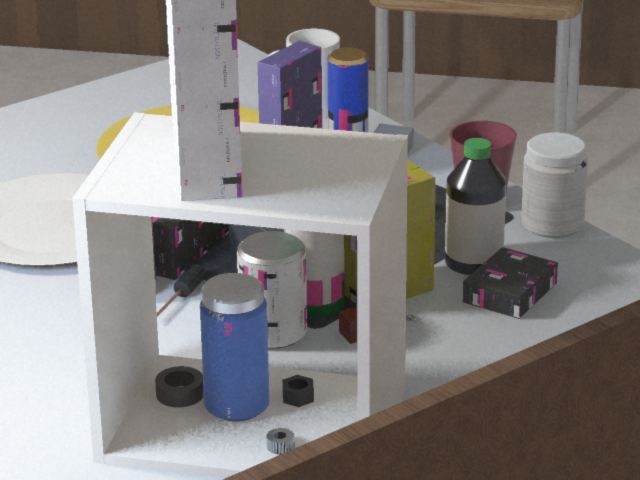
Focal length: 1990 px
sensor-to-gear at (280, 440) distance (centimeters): 197
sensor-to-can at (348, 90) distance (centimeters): 254
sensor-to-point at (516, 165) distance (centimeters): 446
